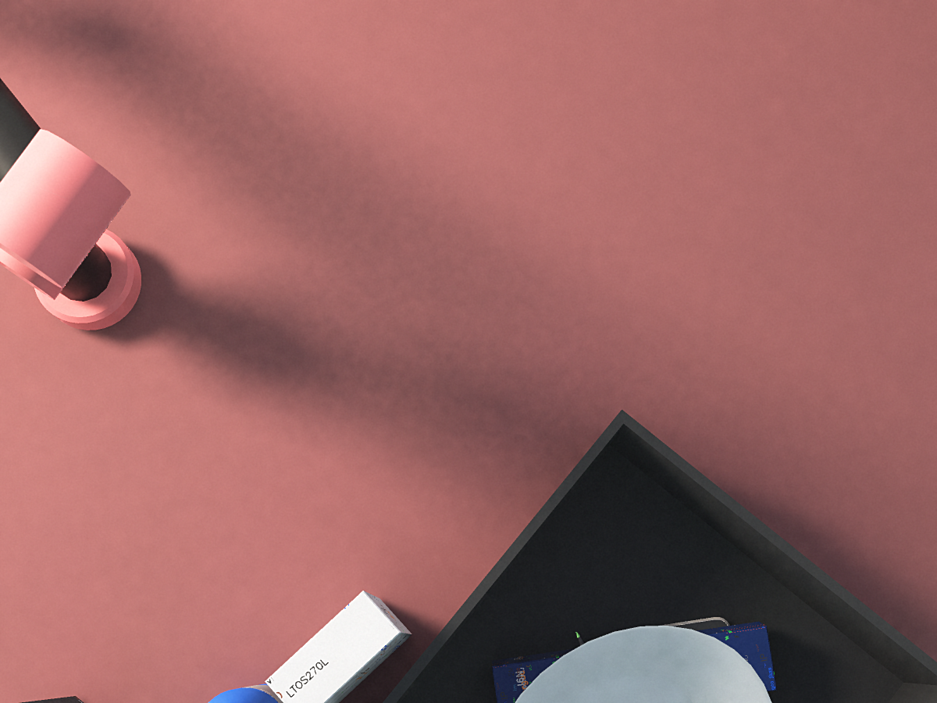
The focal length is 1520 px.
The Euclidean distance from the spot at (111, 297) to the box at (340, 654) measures 362 mm.
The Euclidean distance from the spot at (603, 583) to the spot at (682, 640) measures 149 mm.
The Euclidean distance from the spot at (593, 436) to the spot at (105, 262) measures 402 mm.
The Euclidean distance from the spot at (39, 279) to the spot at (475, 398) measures 347 mm.
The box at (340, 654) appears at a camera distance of 997 mm.
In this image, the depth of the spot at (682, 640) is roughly 1029 mm.
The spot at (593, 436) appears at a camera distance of 1196 mm.
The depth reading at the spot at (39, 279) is 1063 mm.
